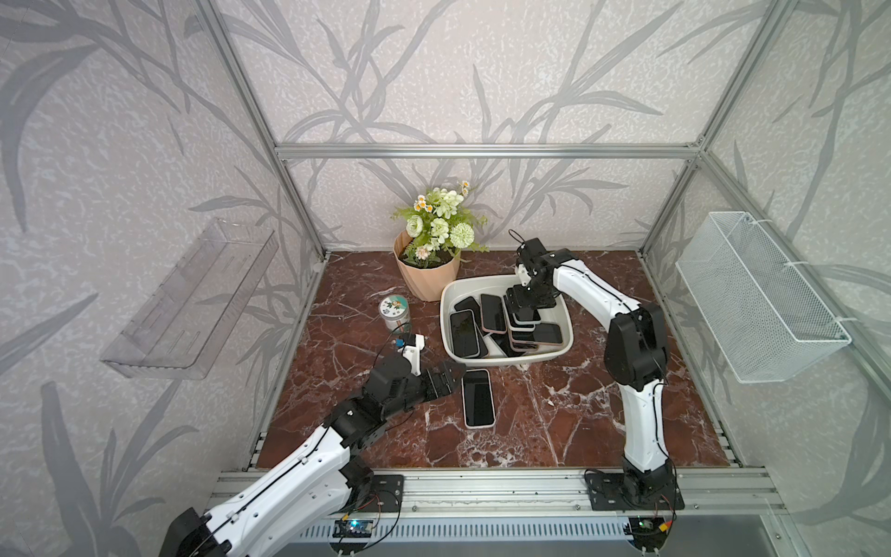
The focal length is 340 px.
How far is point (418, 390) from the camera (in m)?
0.68
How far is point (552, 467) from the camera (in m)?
0.79
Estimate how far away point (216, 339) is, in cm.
62.7
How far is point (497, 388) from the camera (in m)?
0.91
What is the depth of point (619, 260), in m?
1.20
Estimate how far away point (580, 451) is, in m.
0.81
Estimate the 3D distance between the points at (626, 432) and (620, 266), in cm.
66.1
